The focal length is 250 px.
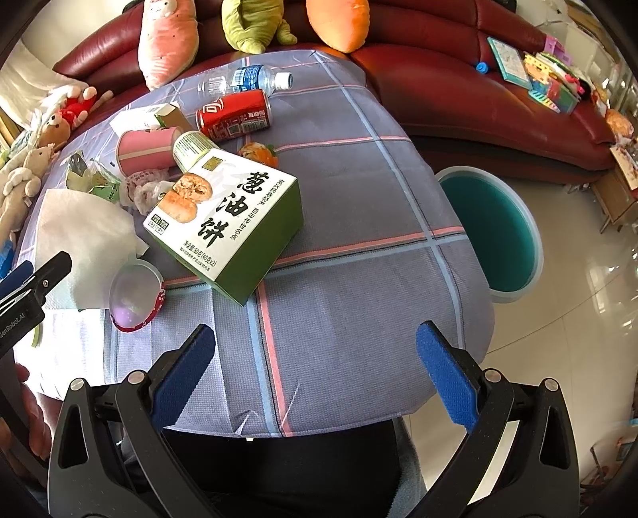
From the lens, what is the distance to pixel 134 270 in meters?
0.19

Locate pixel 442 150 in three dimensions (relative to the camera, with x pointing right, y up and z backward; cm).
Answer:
(40.1, 33.7, -64.3)

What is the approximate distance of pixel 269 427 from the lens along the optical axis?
0.16 meters

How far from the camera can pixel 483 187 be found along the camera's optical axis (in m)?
0.35

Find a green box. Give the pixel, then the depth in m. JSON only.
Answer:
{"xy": [227, 226], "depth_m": 0.161}

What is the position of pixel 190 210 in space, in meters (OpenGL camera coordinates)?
(-0.095, 0.036, -0.169)

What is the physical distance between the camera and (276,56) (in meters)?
0.45

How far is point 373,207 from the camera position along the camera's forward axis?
0.797 ft

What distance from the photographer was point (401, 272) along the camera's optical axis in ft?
0.70

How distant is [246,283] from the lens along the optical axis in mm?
184

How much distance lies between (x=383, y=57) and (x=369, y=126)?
0.58m

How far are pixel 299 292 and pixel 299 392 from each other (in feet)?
0.28

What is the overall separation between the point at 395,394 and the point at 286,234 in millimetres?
163

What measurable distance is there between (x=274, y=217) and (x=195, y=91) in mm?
459

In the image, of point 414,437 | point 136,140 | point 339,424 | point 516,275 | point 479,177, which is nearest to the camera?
point 339,424

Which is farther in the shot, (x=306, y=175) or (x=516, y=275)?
(x=516, y=275)

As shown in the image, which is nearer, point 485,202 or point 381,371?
point 381,371

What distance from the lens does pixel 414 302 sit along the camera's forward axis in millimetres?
201
